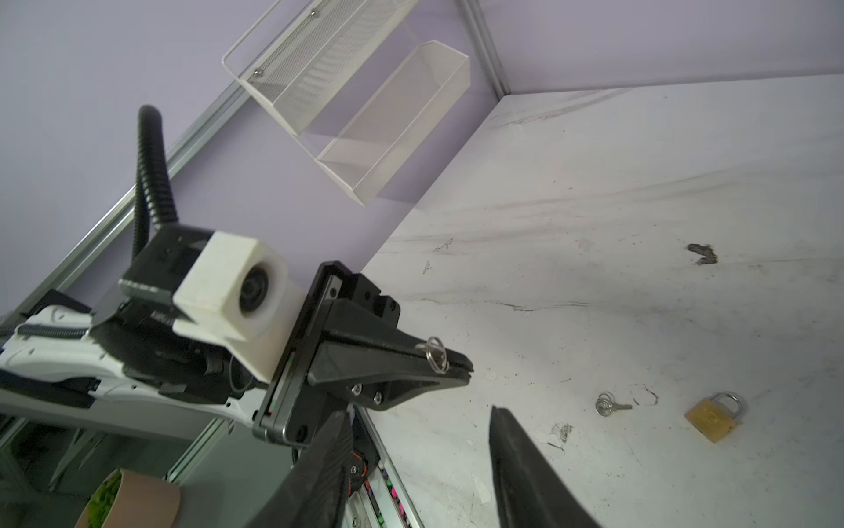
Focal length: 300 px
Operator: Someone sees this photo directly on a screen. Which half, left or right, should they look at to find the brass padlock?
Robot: right
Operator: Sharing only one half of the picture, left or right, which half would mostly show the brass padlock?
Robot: right
